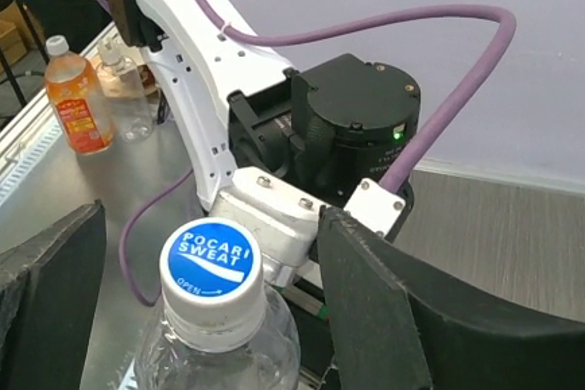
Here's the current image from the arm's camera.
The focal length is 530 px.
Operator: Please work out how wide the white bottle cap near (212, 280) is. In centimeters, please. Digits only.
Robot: 2.7
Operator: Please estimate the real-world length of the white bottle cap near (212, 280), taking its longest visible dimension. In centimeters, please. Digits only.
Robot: 3.9
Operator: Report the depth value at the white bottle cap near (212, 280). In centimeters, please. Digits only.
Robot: 14.4
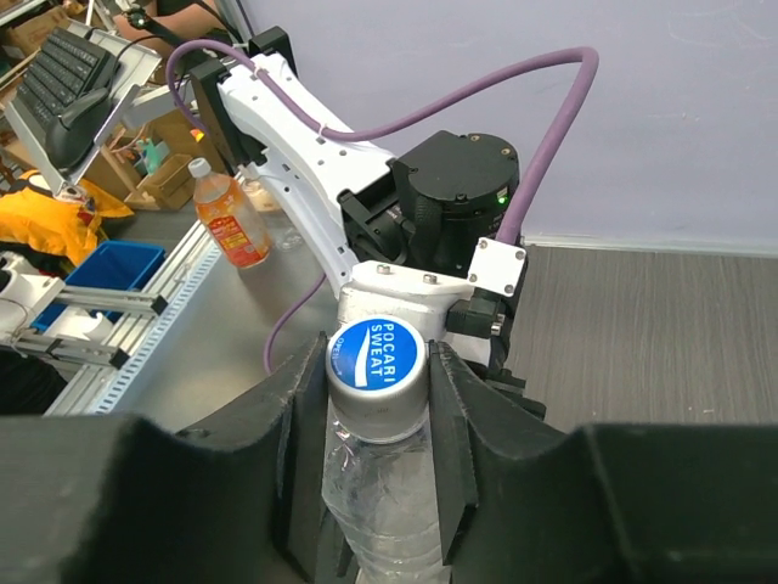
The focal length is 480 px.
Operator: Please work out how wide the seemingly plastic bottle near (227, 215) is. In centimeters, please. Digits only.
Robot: 8.2
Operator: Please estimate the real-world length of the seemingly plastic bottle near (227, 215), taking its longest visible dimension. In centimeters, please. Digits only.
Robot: 20.3
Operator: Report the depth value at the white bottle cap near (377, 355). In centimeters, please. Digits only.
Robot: 13.2
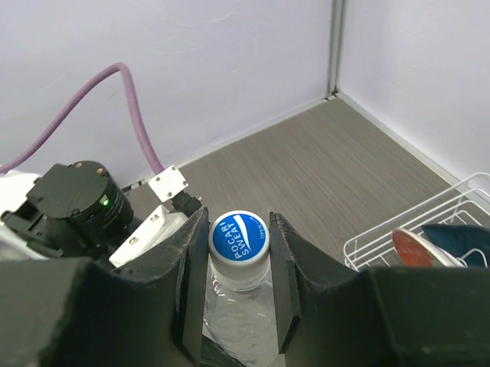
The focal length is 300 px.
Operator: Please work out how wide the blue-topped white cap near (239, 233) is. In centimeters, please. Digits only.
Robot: 2.6
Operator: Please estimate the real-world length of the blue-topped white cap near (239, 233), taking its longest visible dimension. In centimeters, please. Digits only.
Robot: 4.0
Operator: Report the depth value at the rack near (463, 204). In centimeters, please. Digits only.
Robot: 60.1
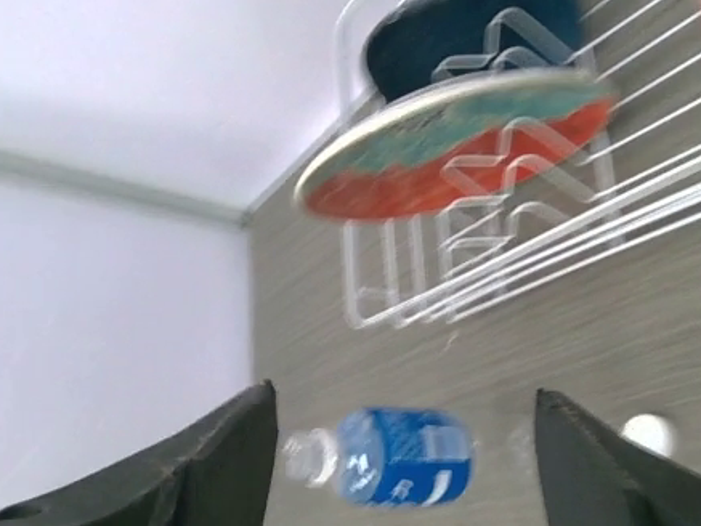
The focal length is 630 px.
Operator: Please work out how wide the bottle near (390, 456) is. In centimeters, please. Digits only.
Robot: 5.7
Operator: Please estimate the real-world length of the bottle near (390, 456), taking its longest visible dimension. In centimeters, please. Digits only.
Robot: 11.8
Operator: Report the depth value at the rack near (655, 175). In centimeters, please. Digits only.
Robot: 42.5
